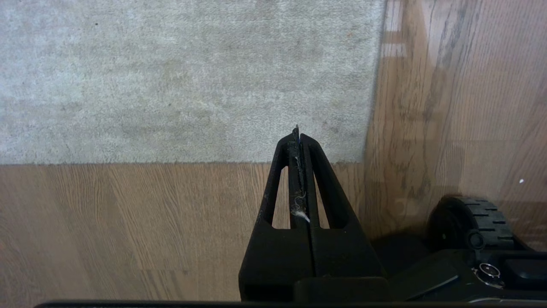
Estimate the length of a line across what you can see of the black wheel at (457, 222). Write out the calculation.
True size ≈ 12.9 cm
Edge pixels: (428, 223), (506, 222)
Apparent size = √((506 - 428)² + (223 - 222)²) = 78 px
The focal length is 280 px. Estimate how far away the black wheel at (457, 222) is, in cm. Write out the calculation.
Depth = focal length · true size / apparent size = 280 · 12.9 / 78 = 46.3 cm
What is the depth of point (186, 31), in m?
0.42
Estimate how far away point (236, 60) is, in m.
0.44
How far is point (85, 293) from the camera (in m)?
0.69
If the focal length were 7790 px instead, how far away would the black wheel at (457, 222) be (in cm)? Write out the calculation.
Depth = focal length · true size / apparent size = 7790 · 12.9 / 78 = 1288.3 cm
